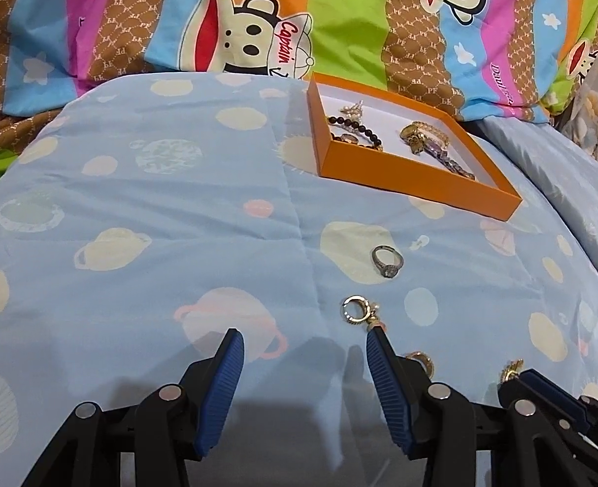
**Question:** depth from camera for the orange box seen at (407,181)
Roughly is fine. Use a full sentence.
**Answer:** From where the picture was taken, the orange box seen at (407,181) is about 9 in away.

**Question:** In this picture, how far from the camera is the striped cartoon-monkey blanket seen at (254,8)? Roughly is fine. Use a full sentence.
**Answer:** Relative to the camera, the striped cartoon-monkey blanket seen at (254,8) sits at a depth of 15 in.

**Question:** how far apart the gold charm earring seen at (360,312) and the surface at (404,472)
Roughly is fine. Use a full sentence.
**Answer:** Going straight from the gold charm earring seen at (360,312) to the surface at (404,472) covers 3 in.

